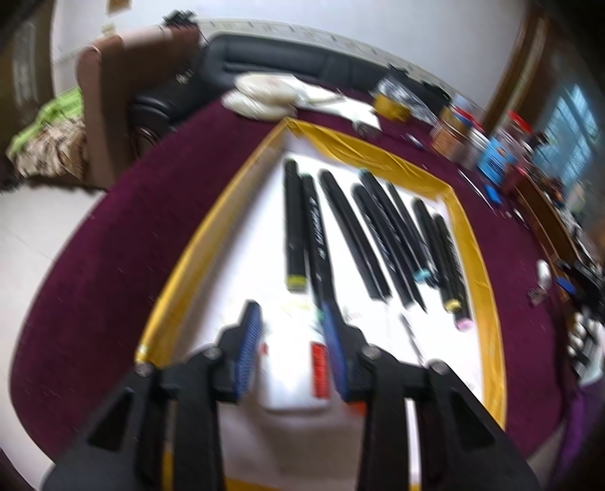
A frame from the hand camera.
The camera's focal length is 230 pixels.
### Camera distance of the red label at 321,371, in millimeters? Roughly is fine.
~96 mm.

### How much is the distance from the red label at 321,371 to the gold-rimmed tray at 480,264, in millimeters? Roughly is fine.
~185 mm.

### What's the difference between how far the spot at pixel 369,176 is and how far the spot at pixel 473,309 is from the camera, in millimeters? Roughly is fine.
~86 mm.

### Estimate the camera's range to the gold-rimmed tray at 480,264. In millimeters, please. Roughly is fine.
~167 mm.

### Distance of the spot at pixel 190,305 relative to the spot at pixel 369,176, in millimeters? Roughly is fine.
~224 mm.

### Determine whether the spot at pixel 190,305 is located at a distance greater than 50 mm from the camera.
Yes.

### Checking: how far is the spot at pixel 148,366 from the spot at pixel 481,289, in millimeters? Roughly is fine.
~242 mm.

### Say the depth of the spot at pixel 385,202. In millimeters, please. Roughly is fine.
~224 mm.

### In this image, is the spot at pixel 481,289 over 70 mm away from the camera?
Yes.

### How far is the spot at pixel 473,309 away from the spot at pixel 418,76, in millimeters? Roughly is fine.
~1805 mm.

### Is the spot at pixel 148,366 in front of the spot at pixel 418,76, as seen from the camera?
Yes.

